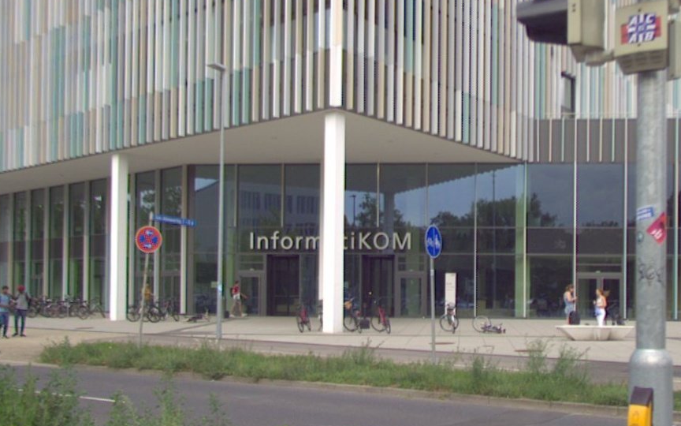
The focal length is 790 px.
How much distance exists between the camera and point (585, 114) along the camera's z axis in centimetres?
4492

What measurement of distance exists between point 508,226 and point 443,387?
92.5 ft

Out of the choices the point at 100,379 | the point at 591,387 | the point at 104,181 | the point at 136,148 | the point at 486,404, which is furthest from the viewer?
the point at 104,181

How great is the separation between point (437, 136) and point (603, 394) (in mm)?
24045

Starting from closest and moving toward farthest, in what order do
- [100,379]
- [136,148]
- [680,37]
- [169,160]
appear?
[680,37] < [100,379] < [136,148] < [169,160]

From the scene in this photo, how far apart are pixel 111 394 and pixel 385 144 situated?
24539 millimetres

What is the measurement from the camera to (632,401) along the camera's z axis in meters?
10.7

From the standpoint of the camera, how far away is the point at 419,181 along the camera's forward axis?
1867 inches

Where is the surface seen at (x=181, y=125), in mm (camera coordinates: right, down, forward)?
(-6854, -3634, 35294)

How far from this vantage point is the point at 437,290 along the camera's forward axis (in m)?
39.9

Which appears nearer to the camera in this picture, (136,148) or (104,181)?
(136,148)

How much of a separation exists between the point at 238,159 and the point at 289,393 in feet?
91.6

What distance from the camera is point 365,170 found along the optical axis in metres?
43.3

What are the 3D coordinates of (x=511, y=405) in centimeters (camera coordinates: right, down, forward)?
(259, 282, 1156)

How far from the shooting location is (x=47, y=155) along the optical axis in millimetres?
42887

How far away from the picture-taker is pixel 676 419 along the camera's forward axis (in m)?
9.89

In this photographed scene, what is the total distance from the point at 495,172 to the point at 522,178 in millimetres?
2881

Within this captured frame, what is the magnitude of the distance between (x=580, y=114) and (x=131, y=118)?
24257 millimetres

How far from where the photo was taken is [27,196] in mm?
53896

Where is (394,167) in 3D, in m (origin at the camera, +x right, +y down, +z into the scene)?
(2.95, -2.34, 42.31)

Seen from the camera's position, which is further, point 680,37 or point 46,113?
point 46,113

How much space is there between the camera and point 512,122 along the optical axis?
38506 millimetres
